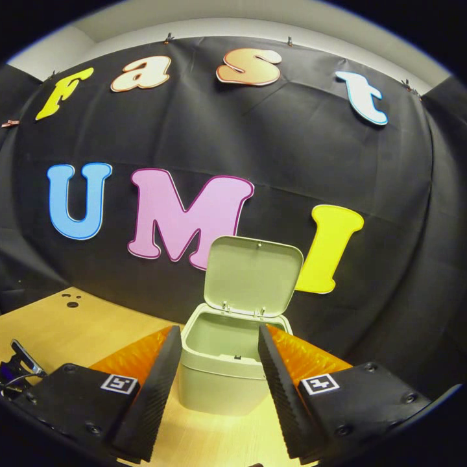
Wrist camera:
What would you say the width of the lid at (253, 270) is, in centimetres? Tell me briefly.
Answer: Probably around 18.7 centimetres.
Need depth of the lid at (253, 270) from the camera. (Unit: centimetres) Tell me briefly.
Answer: About 40.6 centimetres.
